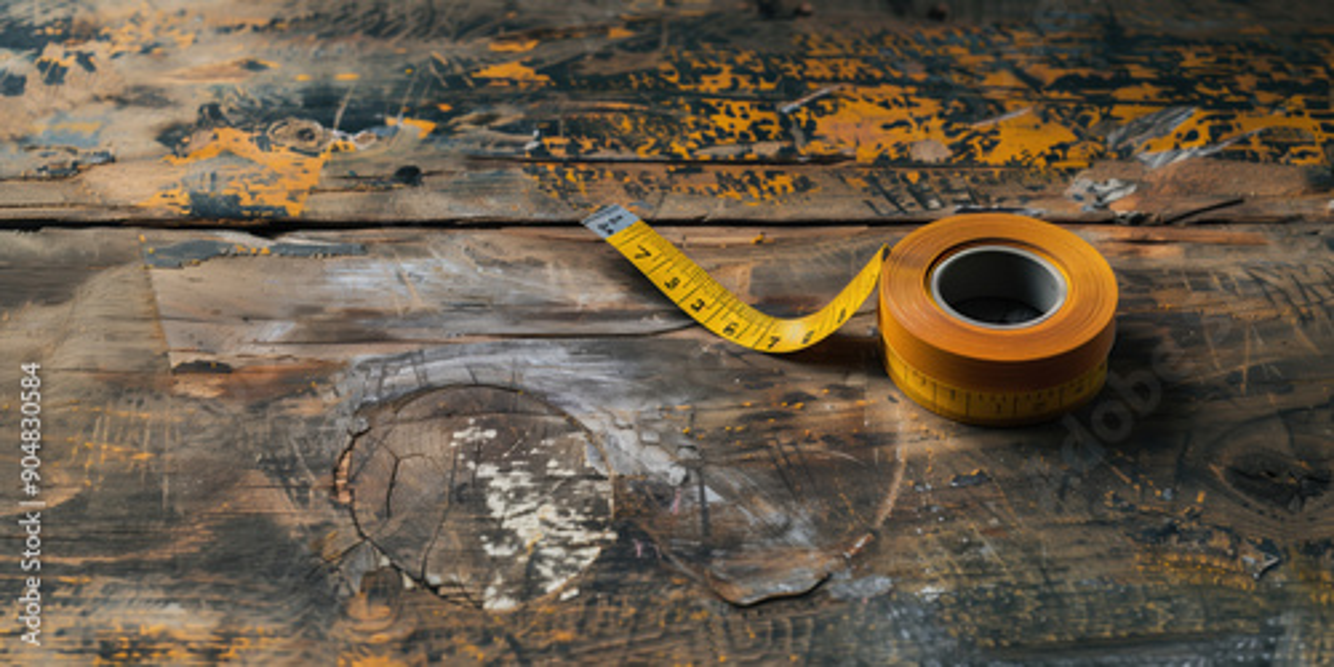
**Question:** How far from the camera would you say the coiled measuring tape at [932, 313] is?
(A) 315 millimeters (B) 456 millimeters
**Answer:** B

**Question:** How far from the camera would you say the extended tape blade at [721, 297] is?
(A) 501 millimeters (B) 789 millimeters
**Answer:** A

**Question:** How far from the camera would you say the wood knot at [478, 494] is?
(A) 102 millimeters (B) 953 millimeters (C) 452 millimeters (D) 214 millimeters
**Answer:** C

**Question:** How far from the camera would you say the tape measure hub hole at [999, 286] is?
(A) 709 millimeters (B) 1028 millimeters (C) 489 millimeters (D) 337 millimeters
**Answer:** C

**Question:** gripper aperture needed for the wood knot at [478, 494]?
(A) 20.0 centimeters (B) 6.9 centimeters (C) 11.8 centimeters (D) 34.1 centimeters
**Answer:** B

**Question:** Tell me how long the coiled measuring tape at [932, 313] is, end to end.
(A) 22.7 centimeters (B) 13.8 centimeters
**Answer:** B

